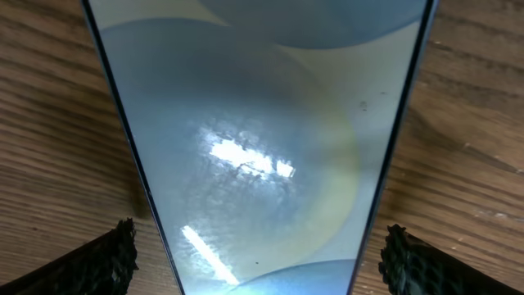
three-part gripper move to the phone = Right by 0 in / up by 2 in / back by 0 in
